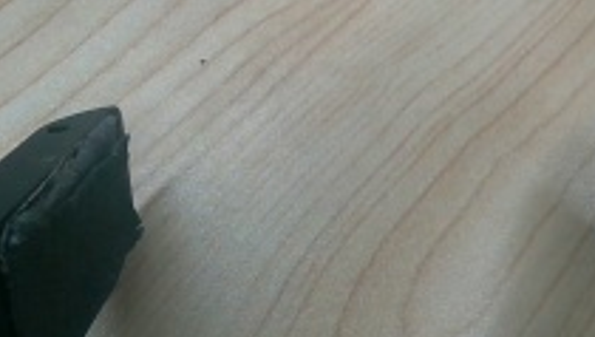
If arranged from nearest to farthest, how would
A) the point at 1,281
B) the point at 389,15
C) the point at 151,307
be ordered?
the point at 1,281, the point at 151,307, the point at 389,15

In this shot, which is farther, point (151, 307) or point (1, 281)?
point (151, 307)

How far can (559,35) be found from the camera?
11.6 centimetres

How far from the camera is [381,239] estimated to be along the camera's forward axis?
0.102 metres

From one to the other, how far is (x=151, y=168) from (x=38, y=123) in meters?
0.023

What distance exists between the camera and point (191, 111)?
4.41 inches

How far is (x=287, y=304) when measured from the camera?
98 millimetres

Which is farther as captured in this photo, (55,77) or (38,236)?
(55,77)

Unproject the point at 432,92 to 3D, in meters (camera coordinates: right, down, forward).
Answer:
(0.025, -0.014, 0.112)

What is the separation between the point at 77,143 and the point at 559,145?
79 millimetres

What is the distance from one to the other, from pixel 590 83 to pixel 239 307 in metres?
0.075

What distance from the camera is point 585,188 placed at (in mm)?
104

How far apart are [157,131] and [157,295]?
1.16 inches

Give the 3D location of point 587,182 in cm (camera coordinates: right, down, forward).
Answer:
(5.0, 0.2, 10.4)

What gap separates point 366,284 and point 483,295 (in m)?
0.019

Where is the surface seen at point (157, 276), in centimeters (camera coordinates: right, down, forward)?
(-2.2, 1.7, 10.0)

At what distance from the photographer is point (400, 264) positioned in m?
0.100

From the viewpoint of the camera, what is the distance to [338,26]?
118 millimetres

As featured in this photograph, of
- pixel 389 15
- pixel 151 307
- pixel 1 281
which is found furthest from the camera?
pixel 389 15

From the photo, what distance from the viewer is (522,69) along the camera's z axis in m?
0.114

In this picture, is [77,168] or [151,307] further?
[151,307]

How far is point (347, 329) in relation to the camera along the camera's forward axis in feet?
0.315

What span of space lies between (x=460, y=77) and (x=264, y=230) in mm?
46
